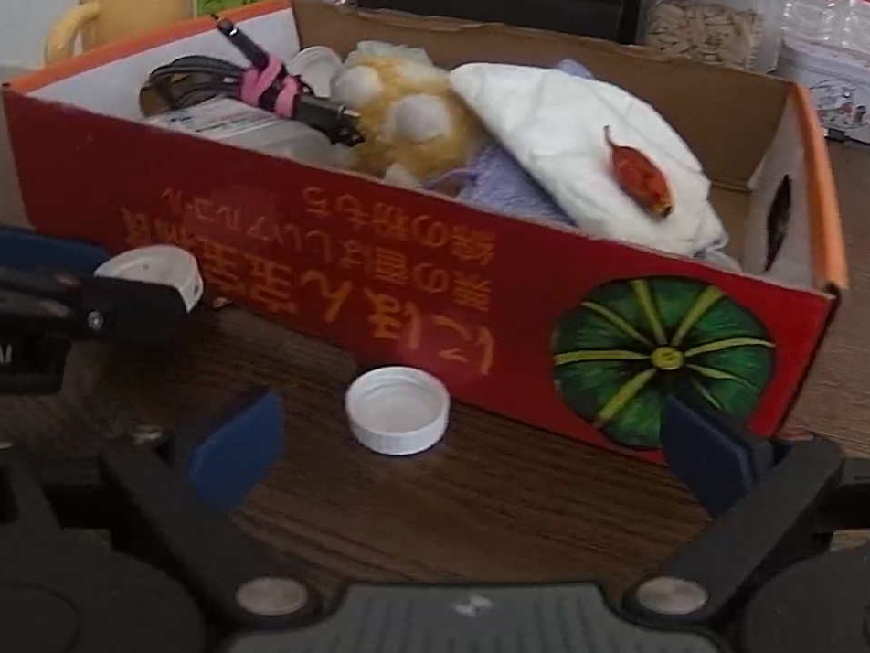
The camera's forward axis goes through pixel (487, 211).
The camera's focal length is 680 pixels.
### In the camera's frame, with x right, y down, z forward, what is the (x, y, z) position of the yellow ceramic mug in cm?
(-25.7, -16.4, 43.7)

